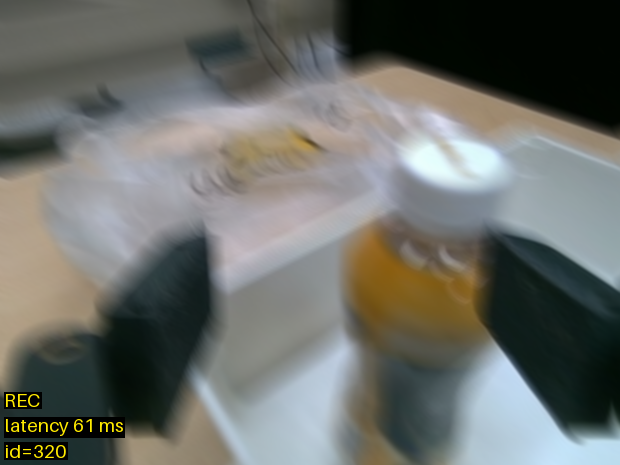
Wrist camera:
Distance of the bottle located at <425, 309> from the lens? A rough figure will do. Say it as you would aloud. thirteen centimetres
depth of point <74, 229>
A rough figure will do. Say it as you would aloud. twenty-four centimetres
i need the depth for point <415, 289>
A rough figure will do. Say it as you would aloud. thirteen centimetres
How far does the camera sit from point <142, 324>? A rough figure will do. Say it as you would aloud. seven centimetres
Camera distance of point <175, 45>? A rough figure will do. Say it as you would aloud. one hundred forty-two centimetres
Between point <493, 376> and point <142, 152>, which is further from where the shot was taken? point <142, 152>
